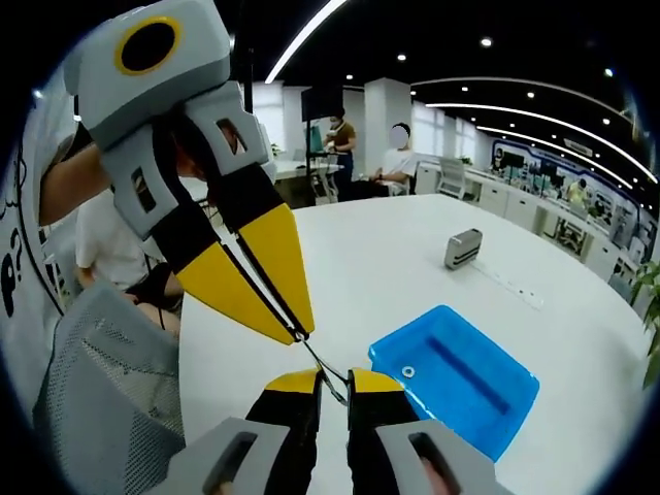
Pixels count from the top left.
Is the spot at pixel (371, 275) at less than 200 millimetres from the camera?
No
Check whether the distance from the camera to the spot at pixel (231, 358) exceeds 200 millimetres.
Yes
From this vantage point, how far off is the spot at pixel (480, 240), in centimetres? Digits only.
41
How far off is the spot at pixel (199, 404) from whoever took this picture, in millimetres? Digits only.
173
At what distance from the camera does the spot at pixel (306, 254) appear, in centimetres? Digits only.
47
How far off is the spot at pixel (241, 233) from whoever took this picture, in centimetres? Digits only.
8
